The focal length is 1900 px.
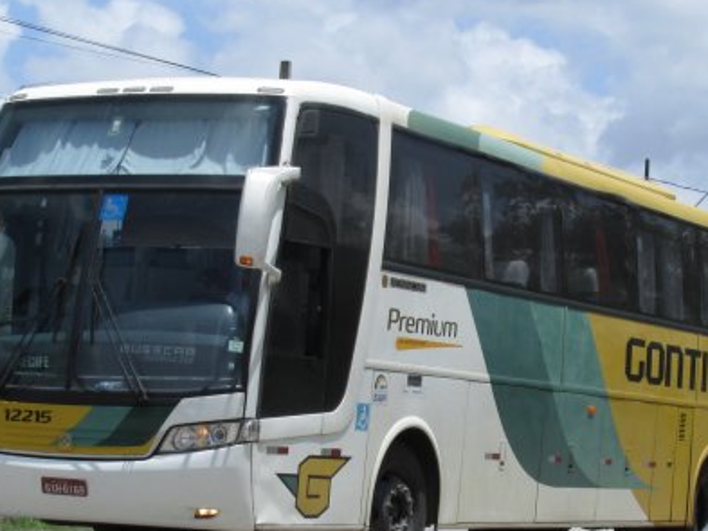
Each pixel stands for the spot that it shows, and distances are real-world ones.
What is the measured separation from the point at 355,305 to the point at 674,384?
6784mm

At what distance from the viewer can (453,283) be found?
1520cm

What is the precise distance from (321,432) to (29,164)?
2862 mm

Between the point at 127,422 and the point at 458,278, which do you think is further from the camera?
the point at 458,278

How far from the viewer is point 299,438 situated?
1318cm

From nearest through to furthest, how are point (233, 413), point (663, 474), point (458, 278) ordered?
point (233, 413) → point (458, 278) → point (663, 474)

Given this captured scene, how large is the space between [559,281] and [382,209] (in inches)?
136

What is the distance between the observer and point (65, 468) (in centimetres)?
1288

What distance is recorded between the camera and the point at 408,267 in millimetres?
14468

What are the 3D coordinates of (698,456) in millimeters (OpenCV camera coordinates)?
(3676, 2040, 20280)

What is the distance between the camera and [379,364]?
46.2 ft

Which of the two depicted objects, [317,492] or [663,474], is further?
[663,474]

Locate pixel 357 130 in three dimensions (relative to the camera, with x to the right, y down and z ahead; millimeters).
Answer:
(26, -987, 13913)

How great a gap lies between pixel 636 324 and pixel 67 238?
287 inches

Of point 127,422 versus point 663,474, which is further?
point 663,474

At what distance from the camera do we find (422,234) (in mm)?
14736

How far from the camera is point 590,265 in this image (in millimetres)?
17723

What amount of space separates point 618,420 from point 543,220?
104 inches

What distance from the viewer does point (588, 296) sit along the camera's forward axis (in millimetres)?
17657

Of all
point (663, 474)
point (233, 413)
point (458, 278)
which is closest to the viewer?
point (233, 413)

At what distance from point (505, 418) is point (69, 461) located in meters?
4.54

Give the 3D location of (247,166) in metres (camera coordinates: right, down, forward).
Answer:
(-0.73, -0.68, 13.06)

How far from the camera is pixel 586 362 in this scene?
17555 mm
